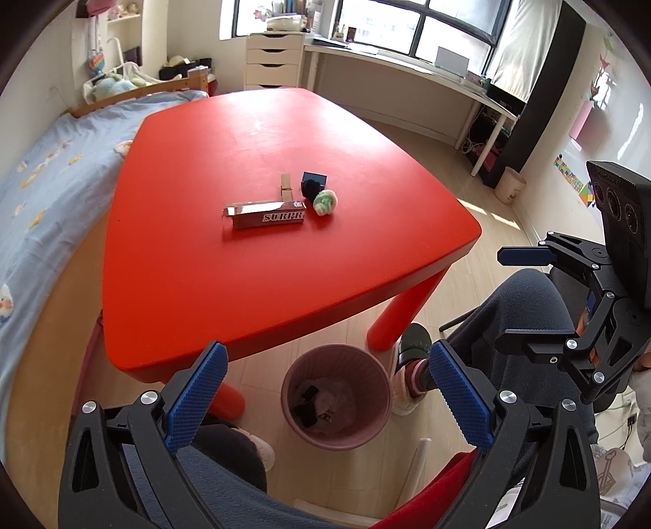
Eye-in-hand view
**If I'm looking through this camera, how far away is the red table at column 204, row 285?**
About 8.5 in.

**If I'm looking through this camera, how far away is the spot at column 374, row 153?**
About 16.3 in.

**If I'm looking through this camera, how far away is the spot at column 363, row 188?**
About 13.4 in.

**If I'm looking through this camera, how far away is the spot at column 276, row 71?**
About 42.7 in.

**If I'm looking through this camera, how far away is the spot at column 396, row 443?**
About 21.6 in.

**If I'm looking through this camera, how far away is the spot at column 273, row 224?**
About 10.6 in.

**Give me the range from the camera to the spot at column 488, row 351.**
About 11.3 in.

